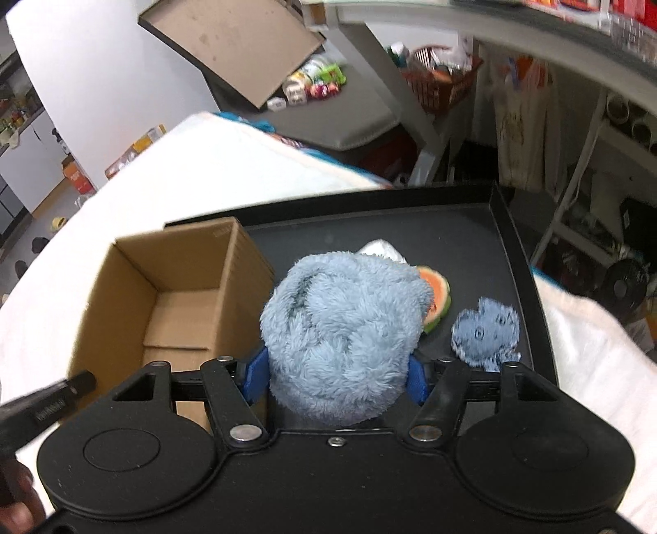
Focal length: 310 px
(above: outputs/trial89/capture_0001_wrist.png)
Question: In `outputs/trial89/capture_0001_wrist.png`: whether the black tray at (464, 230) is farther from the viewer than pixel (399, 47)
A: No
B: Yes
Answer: A

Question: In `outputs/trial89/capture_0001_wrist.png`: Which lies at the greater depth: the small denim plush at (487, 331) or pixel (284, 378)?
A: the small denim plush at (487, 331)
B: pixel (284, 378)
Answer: A

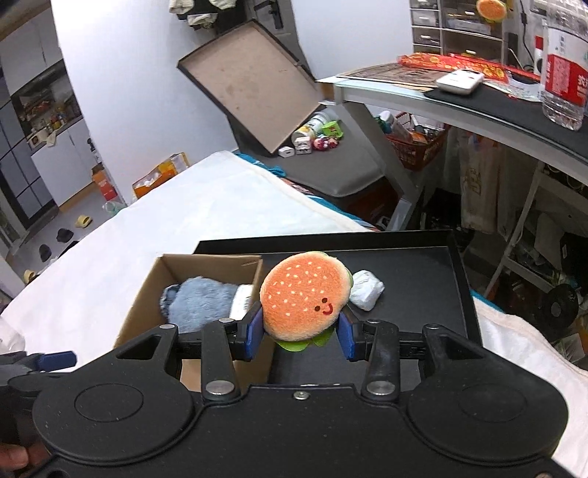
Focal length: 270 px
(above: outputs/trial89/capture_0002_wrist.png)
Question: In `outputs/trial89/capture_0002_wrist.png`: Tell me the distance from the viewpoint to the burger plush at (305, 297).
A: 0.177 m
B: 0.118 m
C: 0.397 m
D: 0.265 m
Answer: B

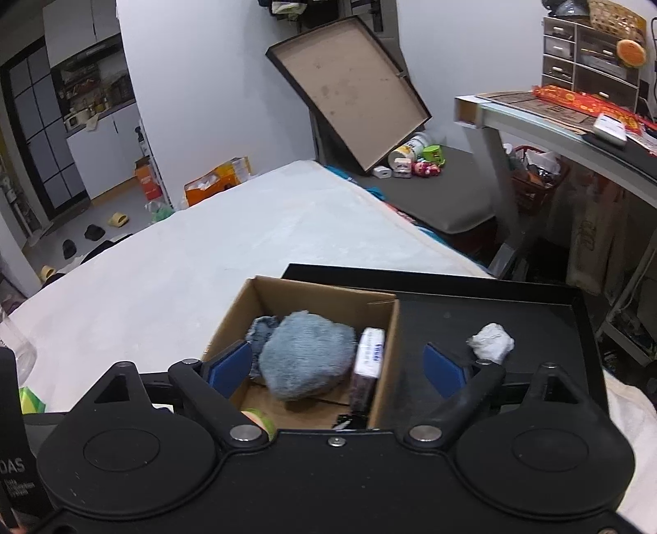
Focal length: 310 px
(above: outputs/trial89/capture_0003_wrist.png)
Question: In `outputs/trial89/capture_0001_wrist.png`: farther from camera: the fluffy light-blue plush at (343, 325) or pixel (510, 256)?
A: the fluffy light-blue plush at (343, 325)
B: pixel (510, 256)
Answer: B

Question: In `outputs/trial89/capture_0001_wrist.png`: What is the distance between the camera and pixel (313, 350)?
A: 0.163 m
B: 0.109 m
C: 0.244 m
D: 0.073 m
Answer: B

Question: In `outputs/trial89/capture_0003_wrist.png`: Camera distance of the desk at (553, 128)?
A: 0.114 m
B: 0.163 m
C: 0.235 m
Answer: C

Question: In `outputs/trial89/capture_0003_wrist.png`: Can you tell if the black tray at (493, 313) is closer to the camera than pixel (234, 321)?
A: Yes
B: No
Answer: B

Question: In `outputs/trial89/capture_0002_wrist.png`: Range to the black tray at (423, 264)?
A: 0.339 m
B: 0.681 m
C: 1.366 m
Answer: A

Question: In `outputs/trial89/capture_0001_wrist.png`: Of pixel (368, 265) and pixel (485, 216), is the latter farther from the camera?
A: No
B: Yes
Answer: B

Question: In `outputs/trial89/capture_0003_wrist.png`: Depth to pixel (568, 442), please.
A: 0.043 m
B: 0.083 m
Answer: A

